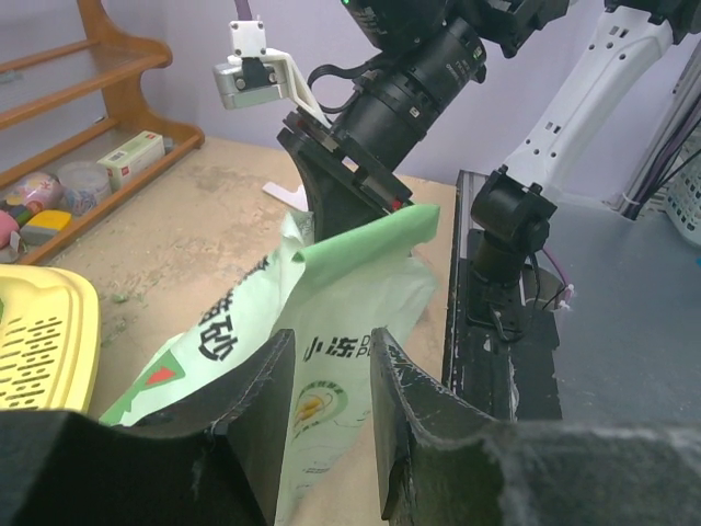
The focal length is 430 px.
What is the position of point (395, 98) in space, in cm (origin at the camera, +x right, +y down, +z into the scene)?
(2.7, -11.2, 28.3)

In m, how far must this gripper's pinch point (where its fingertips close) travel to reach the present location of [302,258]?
0.032

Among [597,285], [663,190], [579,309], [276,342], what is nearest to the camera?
[276,342]

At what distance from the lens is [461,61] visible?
284mm

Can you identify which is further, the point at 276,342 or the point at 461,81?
the point at 461,81

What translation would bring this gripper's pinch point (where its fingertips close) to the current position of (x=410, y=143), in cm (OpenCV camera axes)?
(4.7, -11.2, 15.4)

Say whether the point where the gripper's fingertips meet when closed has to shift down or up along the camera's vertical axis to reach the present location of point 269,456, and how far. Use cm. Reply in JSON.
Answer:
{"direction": "down", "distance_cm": 1.7}

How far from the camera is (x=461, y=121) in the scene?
29.72 inches

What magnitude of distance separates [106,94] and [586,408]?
0.883 m

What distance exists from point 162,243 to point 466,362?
1.376 feet

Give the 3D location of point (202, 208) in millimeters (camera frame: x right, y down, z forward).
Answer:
(-234, -88, 645)

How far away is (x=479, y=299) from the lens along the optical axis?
0.544m

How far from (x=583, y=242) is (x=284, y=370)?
26.98 inches

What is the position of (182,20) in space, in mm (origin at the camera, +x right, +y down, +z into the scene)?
(-304, -431, 737)

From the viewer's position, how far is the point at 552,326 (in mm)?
525

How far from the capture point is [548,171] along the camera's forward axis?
1.509 feet

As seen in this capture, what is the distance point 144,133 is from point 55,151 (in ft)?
0.494

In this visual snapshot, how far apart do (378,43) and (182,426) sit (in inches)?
10.32

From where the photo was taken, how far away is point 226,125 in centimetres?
84.7

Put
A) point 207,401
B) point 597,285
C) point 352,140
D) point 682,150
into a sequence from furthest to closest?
point 682,150
point 597,285
point 352,140
point 207,401

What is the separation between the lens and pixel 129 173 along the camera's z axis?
0.630 m

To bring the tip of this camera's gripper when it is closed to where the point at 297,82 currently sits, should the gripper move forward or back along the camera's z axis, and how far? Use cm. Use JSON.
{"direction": "forward", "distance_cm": 11.6}

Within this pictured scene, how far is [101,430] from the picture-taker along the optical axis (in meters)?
0.035

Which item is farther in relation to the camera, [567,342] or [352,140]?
[567,342]

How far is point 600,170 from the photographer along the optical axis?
2.467 feet

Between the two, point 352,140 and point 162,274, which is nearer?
point 352,140

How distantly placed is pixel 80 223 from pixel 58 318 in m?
0.253
